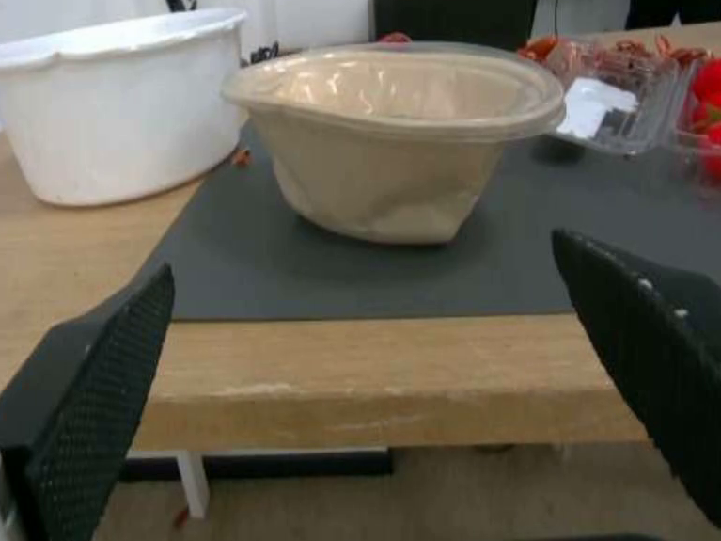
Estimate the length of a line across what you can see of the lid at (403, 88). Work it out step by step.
True size ≈ 20.4 cm
Opposite edges: (229, 78), (562, 98)
Size in the image = √((562 - 229)² + (98 - 78)²) = 334 px
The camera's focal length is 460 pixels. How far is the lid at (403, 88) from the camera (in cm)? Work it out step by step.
Depth = focal length · true size / size in the image = 460 · 20.4 / 334 = 28.1 cm
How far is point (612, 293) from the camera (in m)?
0.096
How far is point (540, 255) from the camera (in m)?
0.247
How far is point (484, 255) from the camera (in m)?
0.252
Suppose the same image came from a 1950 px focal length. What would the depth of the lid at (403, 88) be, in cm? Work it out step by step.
Depth = focal length · true size / size in the image = 1950 · 20.4 / 334 = 119.1 cm
